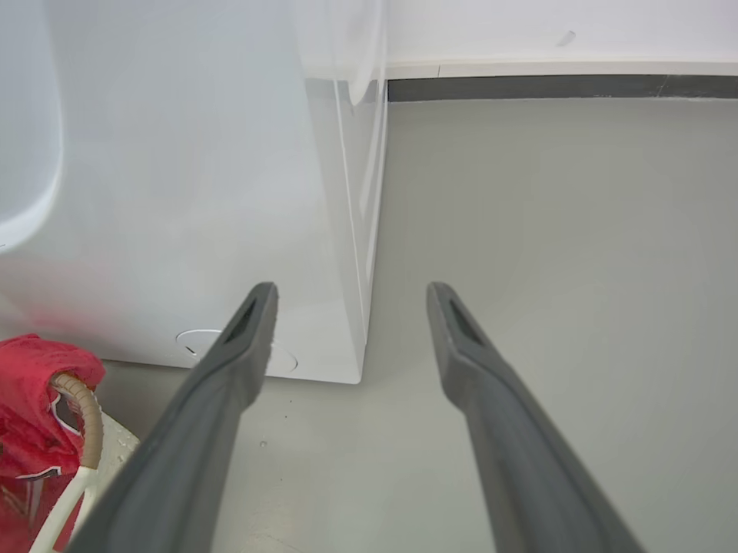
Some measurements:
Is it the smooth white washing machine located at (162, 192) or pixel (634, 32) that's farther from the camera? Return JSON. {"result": "pixel (634, 32)"}
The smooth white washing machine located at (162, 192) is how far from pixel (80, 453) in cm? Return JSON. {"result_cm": 27.7}
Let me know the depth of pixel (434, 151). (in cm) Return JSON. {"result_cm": 66.4}
